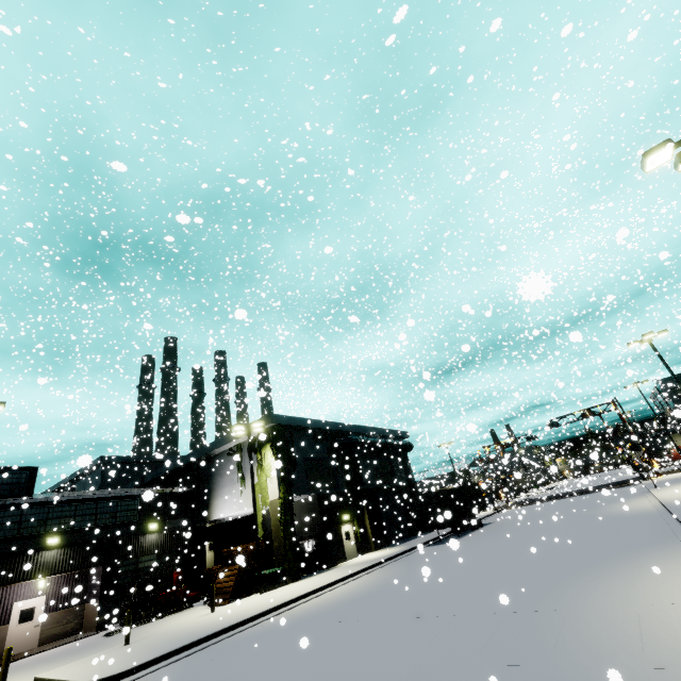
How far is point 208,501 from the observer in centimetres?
2844

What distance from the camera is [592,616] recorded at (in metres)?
7.43

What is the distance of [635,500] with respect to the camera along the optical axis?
974 inches

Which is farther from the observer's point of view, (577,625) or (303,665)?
(303,665)

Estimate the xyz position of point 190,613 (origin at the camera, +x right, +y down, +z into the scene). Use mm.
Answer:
(-8617, 15731, 19625)

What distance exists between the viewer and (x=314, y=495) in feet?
86.2

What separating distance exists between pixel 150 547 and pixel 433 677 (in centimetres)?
2513

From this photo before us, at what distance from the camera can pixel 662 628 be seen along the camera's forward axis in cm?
627

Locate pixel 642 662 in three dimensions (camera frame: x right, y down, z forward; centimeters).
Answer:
(477, 509, 539)

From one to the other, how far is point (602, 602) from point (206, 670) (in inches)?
418

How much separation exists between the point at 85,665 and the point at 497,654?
48.1ft

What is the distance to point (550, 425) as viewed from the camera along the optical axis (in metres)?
43.4

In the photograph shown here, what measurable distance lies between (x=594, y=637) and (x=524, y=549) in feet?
38.1

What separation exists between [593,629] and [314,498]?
2158 cm

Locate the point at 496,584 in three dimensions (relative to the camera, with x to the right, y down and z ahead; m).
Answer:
(5.30, 8.30, 11.58)

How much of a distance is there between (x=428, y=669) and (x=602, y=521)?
18.2 meters

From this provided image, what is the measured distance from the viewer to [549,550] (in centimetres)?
1492

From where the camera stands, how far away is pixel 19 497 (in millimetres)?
22500

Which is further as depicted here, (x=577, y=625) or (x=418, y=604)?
(x=418, y=604)

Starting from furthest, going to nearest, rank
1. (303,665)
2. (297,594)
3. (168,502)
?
(168,502) > (297,594) > (303,665)

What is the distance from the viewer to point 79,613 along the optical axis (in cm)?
2158

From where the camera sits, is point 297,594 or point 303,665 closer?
point 303,665

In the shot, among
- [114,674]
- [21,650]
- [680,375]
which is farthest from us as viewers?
[680,375]
